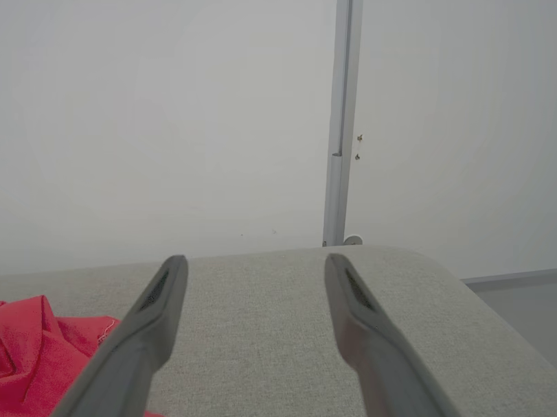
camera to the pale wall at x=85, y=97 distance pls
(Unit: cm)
About 51.7 cm from the camera.
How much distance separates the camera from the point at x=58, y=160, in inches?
Depth: 21.3 in.
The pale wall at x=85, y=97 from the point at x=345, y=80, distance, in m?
The distance is about 0.463 m.
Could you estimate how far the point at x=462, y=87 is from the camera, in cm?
I'd estimate 73.6 cm.
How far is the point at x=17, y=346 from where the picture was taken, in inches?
10.4 in from the camera.
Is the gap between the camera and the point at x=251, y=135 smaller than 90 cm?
yes
